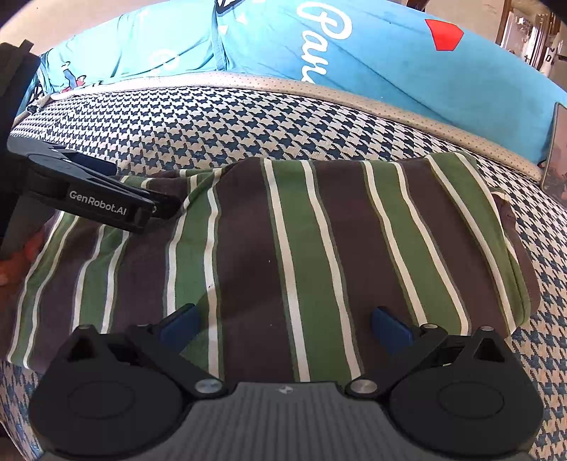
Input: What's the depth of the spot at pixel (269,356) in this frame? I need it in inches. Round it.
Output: Approximately 5 inches
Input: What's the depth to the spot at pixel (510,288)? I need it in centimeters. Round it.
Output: Approximately 14 centimeters
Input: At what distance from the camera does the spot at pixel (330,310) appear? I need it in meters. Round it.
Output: Approximately 0.15 meters
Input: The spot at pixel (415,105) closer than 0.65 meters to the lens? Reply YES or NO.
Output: YES
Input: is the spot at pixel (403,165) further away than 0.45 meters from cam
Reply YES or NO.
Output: NO
